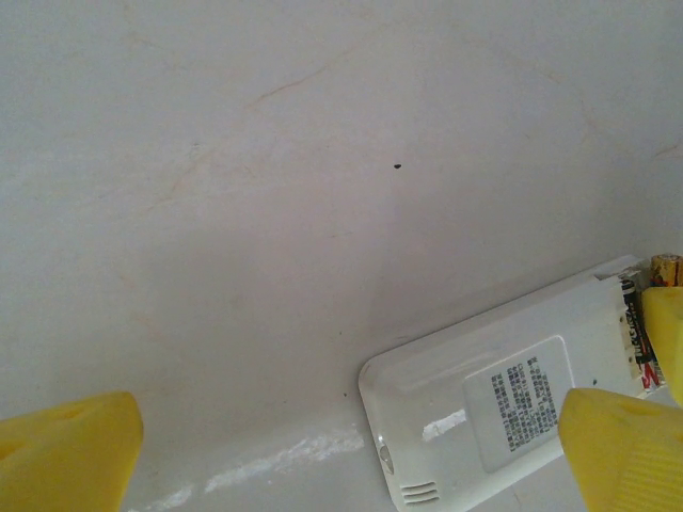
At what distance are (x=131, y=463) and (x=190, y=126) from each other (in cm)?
8.8

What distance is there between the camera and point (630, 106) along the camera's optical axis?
0.573 feet

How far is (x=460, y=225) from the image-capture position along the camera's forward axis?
0.485 ft

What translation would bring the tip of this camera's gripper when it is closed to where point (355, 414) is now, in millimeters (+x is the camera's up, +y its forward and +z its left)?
(-16, 41, -3)

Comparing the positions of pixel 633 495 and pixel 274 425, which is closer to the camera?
pixel 633 495

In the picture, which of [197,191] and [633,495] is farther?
[197,191]

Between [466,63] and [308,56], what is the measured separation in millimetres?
59

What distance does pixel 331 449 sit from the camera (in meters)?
0.131

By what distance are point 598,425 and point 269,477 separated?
0.298 feet

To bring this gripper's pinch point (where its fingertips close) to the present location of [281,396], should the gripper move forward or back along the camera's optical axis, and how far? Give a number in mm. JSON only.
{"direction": "forward", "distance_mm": 33}

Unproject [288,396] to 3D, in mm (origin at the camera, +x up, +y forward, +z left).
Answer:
(-43, 128, 16)

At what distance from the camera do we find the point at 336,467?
5.18 inches

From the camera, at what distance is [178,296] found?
0.390ft

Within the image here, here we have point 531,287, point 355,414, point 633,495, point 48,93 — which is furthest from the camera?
point 531,287

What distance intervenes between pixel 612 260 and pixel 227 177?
0.153 m

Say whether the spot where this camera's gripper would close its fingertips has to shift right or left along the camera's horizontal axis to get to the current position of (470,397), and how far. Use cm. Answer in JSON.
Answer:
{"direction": "right", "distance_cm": 3.7}

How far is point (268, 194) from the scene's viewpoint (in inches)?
5.01

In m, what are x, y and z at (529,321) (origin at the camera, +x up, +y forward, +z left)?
(-0.021, 0.136, -0.061)

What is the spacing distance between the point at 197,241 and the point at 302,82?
59 mm

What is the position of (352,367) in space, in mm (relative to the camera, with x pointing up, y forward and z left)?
(-36, 134, -3)

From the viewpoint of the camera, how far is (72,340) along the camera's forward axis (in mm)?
110

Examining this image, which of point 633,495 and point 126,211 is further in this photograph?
point 126,211

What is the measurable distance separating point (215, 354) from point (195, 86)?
78 mm

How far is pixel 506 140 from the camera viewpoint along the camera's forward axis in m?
0.155

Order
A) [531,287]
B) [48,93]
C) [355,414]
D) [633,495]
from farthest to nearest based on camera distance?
[531,287] → [355,414] → [48,93] → [633,495]

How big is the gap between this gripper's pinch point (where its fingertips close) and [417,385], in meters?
0.036

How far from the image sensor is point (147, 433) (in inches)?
4.54
